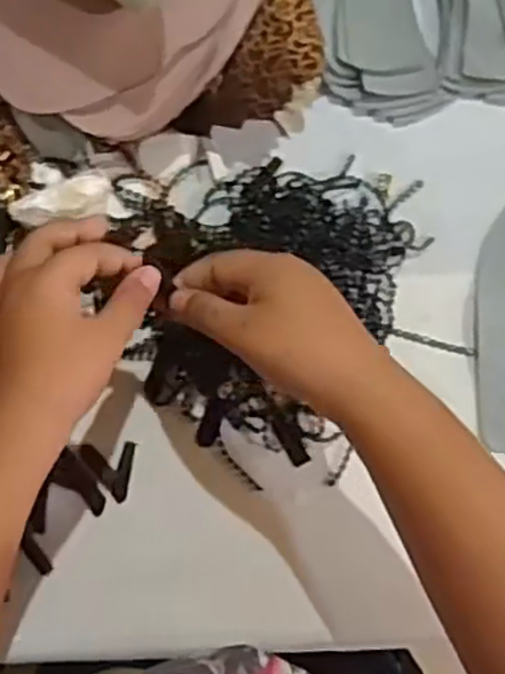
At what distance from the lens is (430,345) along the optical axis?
522 mm

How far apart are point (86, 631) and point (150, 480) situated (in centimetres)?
9.3

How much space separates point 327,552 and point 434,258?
0.198m

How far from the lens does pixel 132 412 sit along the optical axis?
485mm

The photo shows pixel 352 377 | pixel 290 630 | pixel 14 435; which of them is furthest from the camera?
pixel 290 630

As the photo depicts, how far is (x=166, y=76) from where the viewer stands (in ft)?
1.526

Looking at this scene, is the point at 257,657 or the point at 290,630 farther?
the point at 290,630

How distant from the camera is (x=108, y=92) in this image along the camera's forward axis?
1.519 feet

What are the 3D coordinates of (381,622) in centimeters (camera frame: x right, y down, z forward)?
(7.1, 16.2, 47.4)

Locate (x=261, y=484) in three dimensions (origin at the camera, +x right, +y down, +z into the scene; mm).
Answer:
(3, 88, 485)

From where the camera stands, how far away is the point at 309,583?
0.477 m

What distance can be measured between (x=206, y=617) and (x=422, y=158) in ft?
1.071

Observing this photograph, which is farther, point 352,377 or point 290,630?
point 290,630

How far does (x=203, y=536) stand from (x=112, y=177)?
0.232 m

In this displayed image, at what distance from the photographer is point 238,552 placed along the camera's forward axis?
477 mm

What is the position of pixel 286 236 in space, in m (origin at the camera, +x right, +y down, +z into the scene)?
(0.019, -0.061, 0.493)

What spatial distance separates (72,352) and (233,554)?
0.607 ft

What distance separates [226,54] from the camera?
1.589 ft

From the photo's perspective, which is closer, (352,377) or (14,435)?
(14,435)

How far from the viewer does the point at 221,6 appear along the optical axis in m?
0.467

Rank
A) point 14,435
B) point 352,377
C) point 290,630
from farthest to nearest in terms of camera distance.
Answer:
point 290,630 > point 352,377 > point 14,435

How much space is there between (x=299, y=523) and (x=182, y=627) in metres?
0.091

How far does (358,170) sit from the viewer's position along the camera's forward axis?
544 mm
